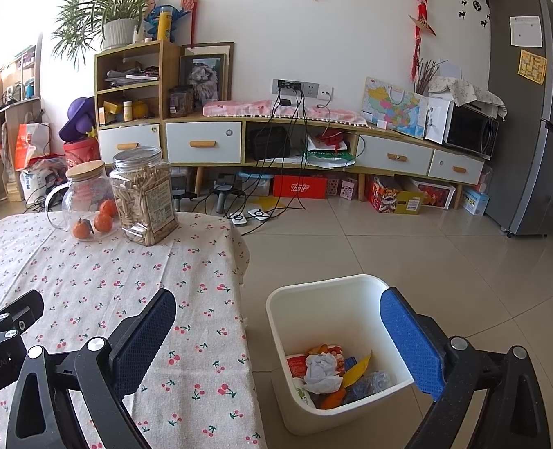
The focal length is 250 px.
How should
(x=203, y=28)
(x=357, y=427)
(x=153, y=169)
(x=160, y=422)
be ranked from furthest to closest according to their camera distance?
(x=203, y=28), (x=357, y=427), (x=153, y=169), (x=160, y=422)

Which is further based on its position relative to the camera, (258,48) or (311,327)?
(258,48)

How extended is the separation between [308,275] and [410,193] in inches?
31.67

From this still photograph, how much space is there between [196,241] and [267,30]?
126.0 cm

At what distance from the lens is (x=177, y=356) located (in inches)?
9.06

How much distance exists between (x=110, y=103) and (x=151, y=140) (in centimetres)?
33.5

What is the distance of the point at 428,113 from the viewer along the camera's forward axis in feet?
3.905

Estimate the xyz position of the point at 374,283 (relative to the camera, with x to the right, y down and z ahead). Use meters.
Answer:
(0.177, 0.108, 0.428)

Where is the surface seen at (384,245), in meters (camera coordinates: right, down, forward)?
(0.455, 0.088, 0.999)

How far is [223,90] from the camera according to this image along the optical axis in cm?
121.4

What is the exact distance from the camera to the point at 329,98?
127.9 cm

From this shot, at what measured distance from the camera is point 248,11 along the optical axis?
0.994 m

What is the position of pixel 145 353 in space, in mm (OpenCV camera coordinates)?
(-45, 45, 71)

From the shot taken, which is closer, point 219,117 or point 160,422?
point 160,422

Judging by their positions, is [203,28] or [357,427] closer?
[357,427]

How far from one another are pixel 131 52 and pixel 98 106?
1.106 ft

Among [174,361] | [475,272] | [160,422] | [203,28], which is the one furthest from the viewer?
[203,28]

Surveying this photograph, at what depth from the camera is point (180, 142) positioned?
1080 millimetres

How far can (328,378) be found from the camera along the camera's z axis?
0.392 m

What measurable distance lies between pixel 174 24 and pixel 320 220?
126.8 centimetres

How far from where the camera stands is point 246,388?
0.695ft

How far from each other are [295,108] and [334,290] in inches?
37.28

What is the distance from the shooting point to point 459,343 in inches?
2.37
